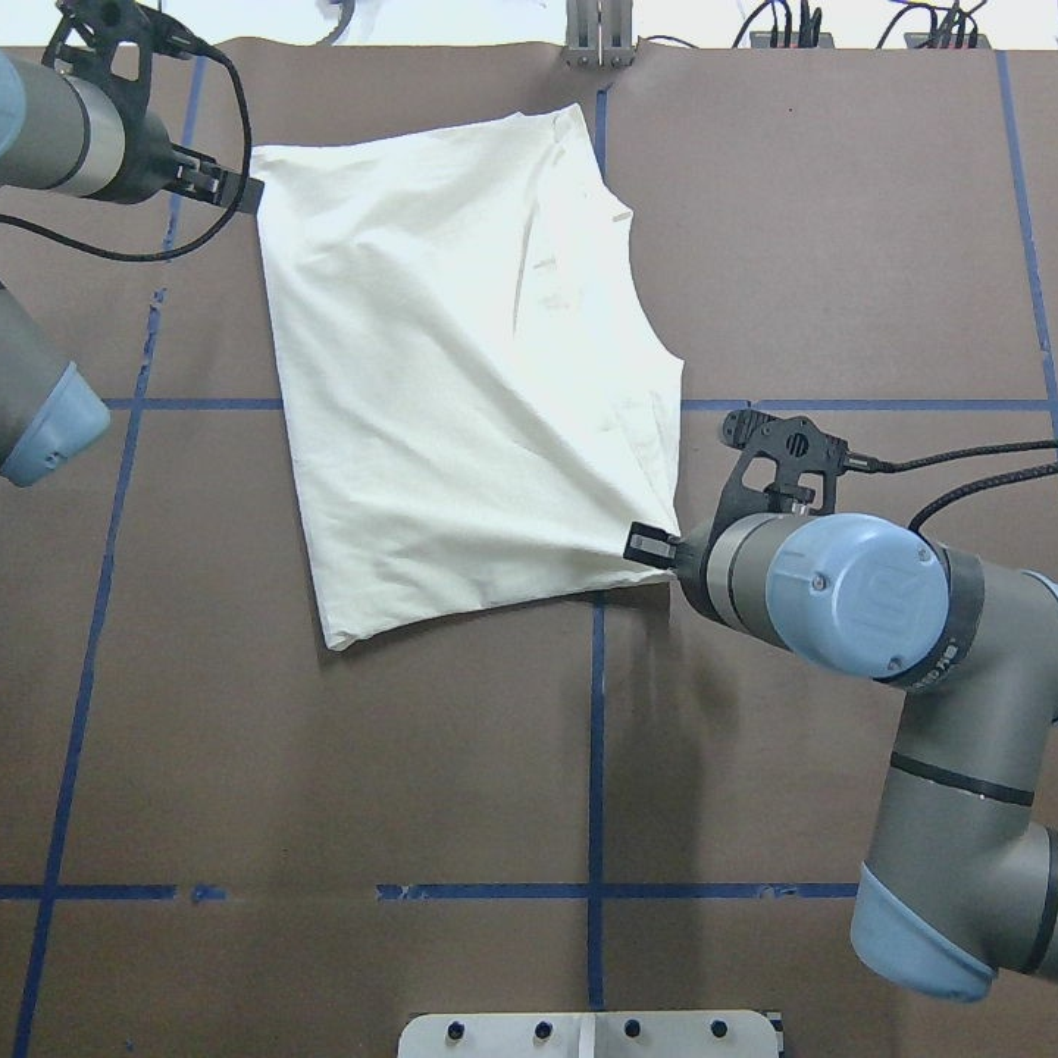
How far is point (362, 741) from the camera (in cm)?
79.4
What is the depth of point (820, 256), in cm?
95.6
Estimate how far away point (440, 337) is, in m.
0.900
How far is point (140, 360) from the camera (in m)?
0.906
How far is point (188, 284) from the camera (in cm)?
93.5
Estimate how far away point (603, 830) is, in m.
0.770
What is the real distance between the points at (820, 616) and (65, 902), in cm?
60.7
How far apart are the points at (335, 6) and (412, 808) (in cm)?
93.9
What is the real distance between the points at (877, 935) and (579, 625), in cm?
36.5
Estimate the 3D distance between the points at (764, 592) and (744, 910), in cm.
33.4
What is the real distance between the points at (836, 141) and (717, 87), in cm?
13.2
